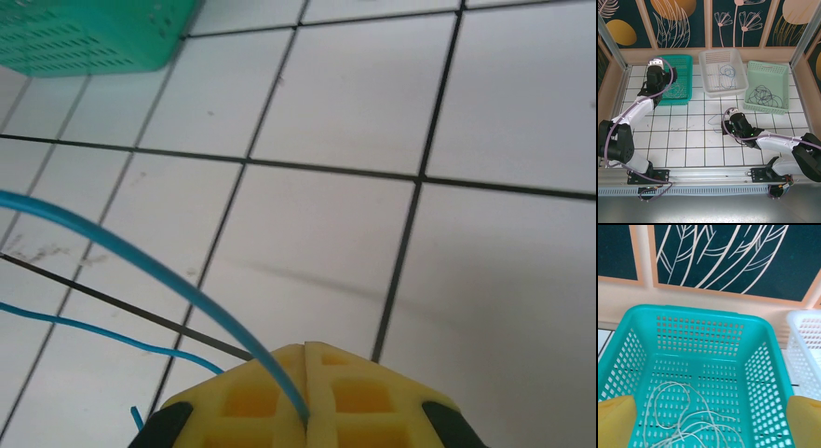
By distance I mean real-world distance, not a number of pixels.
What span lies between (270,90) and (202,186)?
0.239 ft

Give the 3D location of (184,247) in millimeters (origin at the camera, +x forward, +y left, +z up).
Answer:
(211, 65, -11)

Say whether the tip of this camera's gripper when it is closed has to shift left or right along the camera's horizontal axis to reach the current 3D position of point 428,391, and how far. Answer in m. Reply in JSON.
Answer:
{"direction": "right", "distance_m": 0.022}

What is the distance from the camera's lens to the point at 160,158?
246mm

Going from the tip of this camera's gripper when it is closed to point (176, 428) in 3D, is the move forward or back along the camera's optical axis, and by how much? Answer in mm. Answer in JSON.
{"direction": "back", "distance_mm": 36}

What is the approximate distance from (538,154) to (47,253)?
0.995 feet

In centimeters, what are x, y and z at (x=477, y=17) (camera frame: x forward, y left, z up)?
(18.8, -9.3, 10.8)

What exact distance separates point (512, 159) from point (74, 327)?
0.834 ft

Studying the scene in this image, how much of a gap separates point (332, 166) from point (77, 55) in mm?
226

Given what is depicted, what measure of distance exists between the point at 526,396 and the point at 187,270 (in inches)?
6.51

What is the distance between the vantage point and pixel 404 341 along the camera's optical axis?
14.8 cm

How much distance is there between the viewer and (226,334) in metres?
0.181

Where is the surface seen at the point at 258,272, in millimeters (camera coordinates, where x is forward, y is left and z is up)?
(186, 20, -22)

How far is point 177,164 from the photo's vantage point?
23.8 centimetres

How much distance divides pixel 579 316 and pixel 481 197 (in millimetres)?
56

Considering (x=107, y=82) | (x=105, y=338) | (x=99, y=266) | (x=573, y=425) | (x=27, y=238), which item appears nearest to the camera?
(x=573, y=425)

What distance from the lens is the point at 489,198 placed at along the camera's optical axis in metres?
0.155

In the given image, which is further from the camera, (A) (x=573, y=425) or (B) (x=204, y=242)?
(B) (x=204, y=242)

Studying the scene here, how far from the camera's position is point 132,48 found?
0.252m

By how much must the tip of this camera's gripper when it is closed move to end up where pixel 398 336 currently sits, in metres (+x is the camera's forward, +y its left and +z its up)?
(0.057, -0.039, -0.010)

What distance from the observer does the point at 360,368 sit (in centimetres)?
7.6

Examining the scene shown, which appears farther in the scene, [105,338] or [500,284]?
[105,338]

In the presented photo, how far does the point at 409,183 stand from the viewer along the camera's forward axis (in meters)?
0.171

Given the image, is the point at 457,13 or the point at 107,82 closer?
the point at 457,13

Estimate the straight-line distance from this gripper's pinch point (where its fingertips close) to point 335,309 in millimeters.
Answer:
72

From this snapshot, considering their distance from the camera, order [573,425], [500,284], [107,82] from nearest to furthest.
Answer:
1. [573,425]
2. [500,284]
3. [107,82]

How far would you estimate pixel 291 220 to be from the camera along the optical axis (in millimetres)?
189
